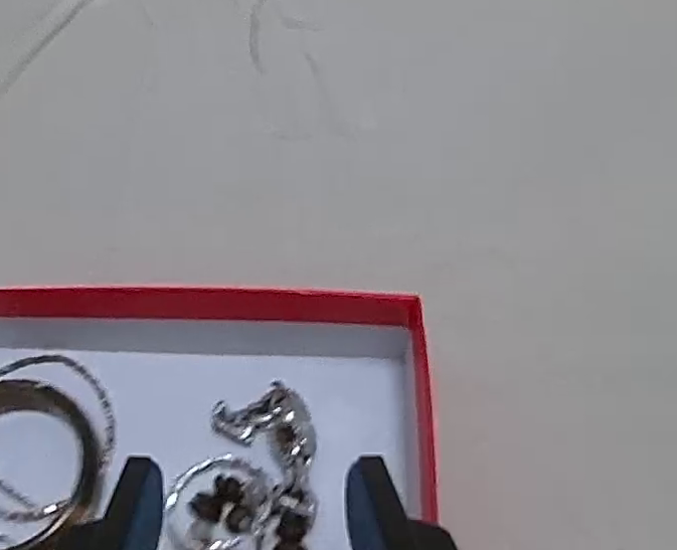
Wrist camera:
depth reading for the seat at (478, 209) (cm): seat not visible
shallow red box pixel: (162, 301)
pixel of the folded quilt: no folded quilt visible
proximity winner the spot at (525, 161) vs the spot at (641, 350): spot at (641, 350)
